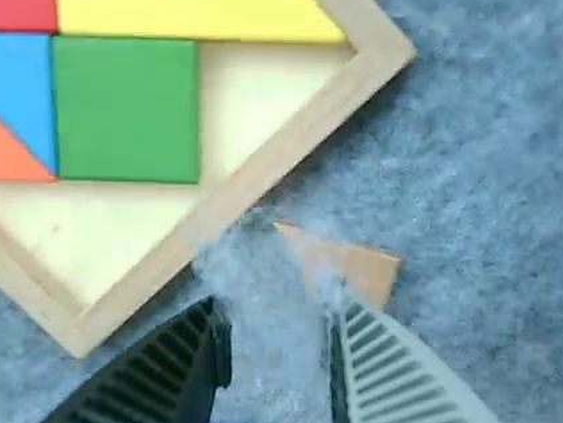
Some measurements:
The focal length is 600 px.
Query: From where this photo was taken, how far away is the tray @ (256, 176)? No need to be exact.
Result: 15 cm.
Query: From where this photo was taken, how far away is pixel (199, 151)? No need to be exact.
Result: 15 cm.
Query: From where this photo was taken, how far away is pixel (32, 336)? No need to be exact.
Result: 17 cm.
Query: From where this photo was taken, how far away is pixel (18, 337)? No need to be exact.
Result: 17 cm.
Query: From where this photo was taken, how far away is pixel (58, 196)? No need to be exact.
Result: 16 cm.
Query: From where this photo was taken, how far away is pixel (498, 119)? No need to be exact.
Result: 15 cm.
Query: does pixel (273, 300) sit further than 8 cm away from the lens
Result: Yes.
